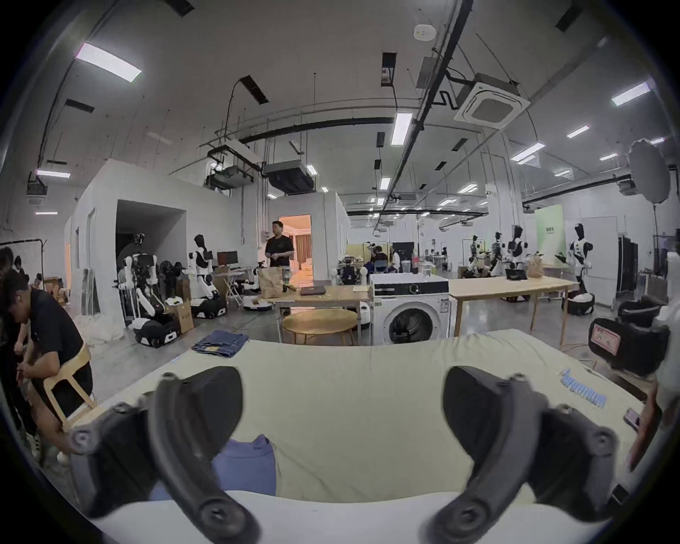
Q1. Estimate the camera's range to pixel <198, 355>. Use meters.
A1. Roughly 0.82 m

Q2. camera to pixel <303, 247> distance pls
Use meters.
A2. Roughly 7.06 m

Q3. Estimate the camera's range to pixel <344, 162>. Use meters.
A3. Roughly 7.88 m

Q4. What depth does the camera see pixel <190, 318> at? Use meters.
A4. Roughly 2.53 m

Q5. Can you measure pixel <198, 355> to pixel <288, 175>? Use meters.
A5. Roughly 5.21 m

